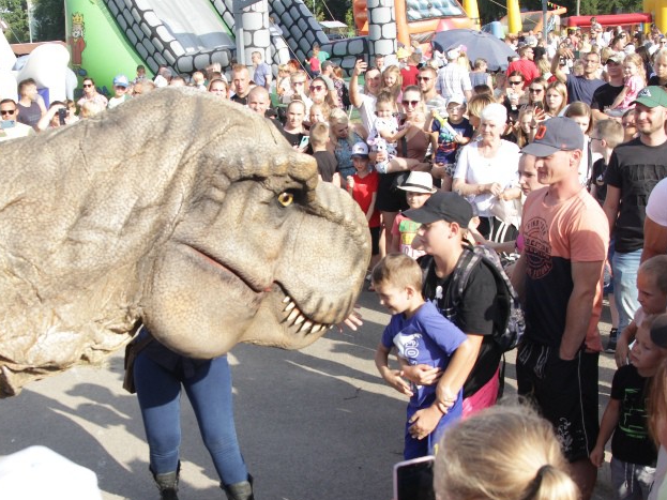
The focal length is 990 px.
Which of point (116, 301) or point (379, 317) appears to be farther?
point (379, 317)

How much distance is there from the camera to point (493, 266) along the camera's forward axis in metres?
4.75

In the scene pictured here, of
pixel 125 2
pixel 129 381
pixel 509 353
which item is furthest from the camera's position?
pixel 125 2

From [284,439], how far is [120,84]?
44.0ft

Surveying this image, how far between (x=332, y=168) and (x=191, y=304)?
6117mm

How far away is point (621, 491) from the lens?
14.5ft

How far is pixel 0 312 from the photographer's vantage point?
8.45 feet

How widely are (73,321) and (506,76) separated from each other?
11.0 m

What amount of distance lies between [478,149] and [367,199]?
4.60 ft

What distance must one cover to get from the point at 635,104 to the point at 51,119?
7944mm

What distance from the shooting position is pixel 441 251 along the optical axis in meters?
4.69

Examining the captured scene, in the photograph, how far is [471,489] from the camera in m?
2.07

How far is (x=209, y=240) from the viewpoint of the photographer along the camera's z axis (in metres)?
2.70

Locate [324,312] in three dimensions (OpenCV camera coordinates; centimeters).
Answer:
(-3, 19, 297)

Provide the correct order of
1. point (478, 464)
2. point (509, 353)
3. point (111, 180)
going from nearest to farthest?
1. point (478, 464)
2. point (111, 180)
3. point (509, 353)

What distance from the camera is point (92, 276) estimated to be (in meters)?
2.65

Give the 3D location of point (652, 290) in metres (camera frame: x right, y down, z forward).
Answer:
(1.44, 0.19, 4.63)

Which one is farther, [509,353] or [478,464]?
[509,353]

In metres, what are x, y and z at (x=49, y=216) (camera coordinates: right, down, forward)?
(-0.76, -0.09, 2.60)

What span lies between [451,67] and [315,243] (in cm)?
1163

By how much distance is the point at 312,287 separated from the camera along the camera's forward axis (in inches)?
115

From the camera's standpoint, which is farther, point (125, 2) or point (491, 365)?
point (125, 2)

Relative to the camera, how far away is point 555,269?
4.87 m
